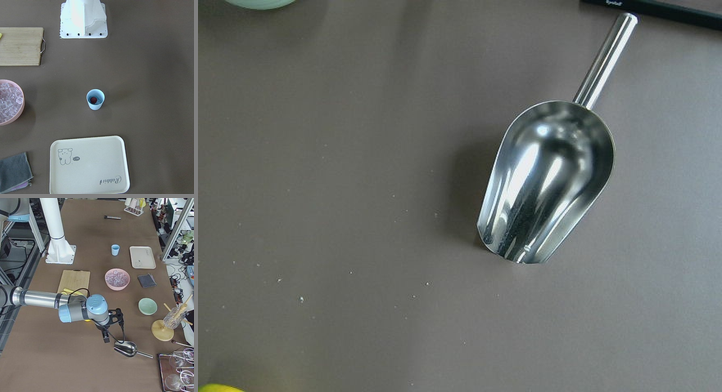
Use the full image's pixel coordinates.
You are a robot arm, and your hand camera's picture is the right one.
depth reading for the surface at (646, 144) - 0.366 m.
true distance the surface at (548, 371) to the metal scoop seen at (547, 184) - 0.165 m.
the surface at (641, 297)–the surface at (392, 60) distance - 0.326 m.
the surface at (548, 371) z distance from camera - 0.331 m.
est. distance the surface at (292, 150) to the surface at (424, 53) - 0.160 m.
